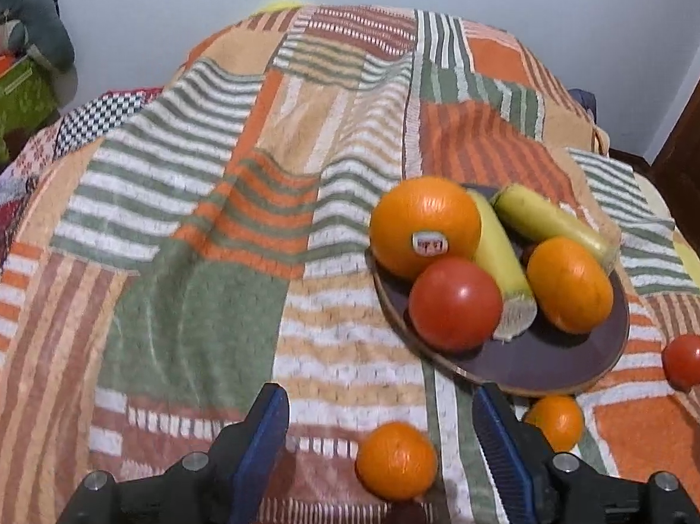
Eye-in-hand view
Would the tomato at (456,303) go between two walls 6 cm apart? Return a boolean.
true

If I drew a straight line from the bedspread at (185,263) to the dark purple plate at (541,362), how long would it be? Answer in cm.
approximately 22.8 cm

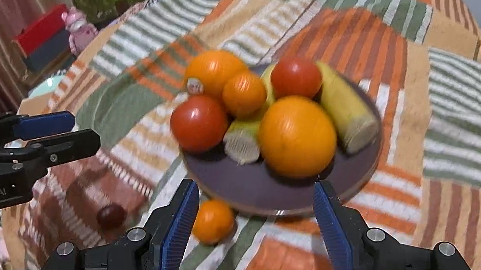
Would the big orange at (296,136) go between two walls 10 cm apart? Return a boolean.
true

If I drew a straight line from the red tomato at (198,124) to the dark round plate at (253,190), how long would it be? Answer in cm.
approximately 6.8 cm

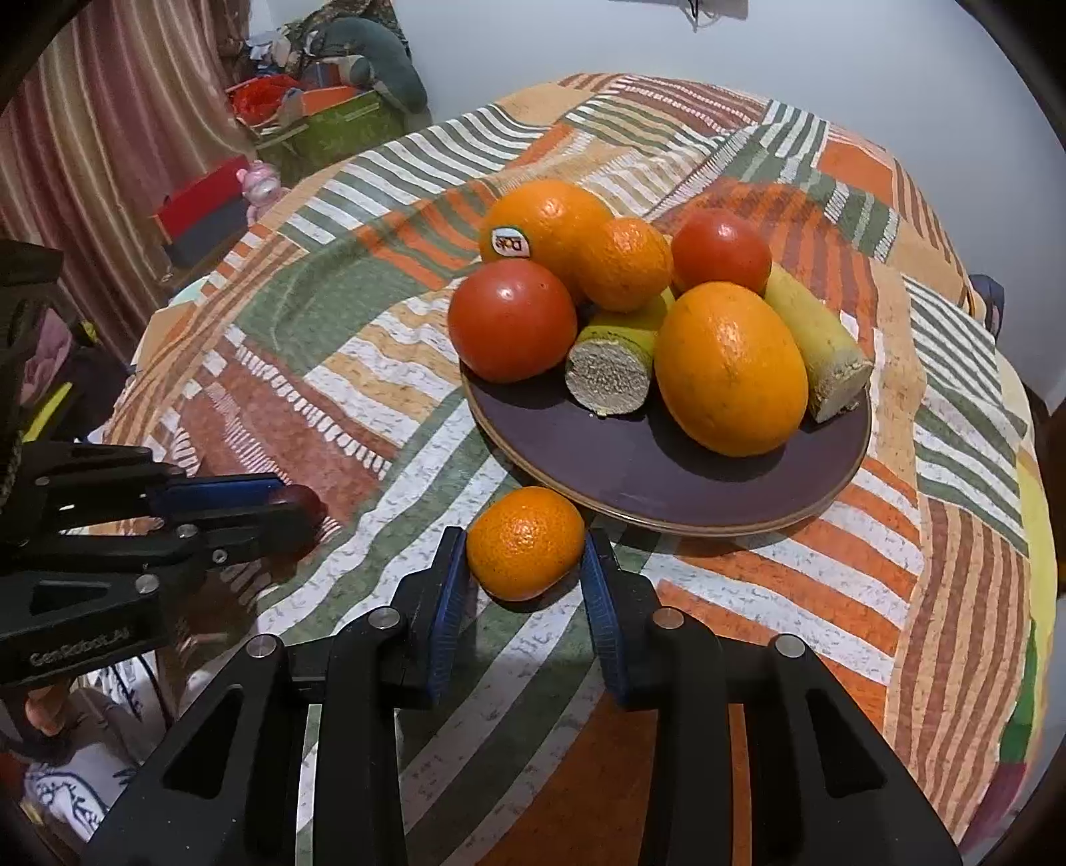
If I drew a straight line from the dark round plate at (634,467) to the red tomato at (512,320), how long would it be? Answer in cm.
approximately 6.7 cm

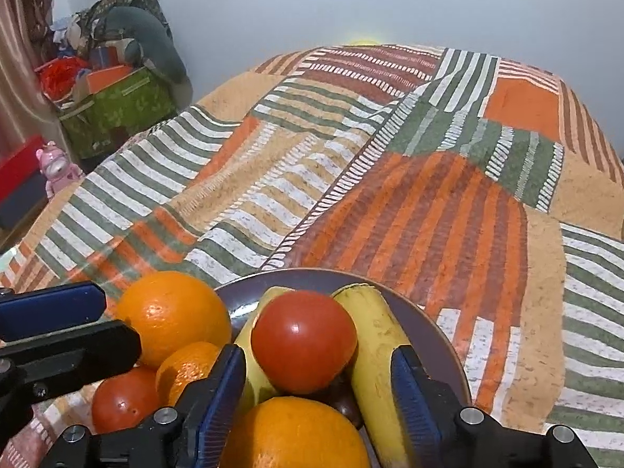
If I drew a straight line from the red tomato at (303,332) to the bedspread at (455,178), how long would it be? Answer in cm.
approximately 23.3 cm

